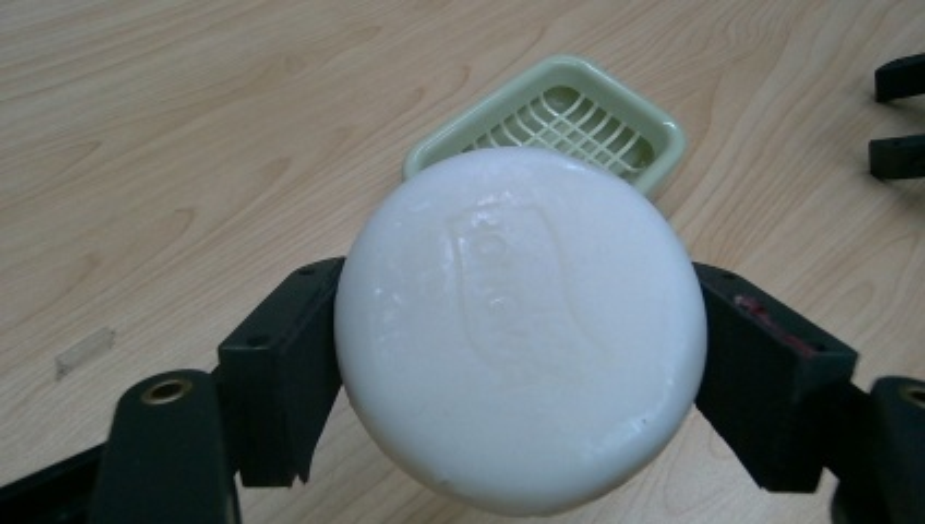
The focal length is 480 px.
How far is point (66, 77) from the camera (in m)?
0.247
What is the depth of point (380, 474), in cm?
17.1
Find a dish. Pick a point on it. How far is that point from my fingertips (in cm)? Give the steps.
Where the fingertips would meet: pixel (503, 293), depth ~ 11.4 cm
Dish: pixel (568, 116), depth ~ 24.3 cm
Forward = object depth - fingertip depth = 24.3 - 11.4 = 12.9 cm
Right of the fingertips ~ 4.4 cm
Down from the fingertips ~ -8.2 cm
Straight-line distance = sqrt(forward**2 + right**2 + down**2) = sqrt(12.9**2 + 4.4**2 + (-8.2)**2) = 15.9 cm
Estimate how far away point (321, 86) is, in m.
0.260
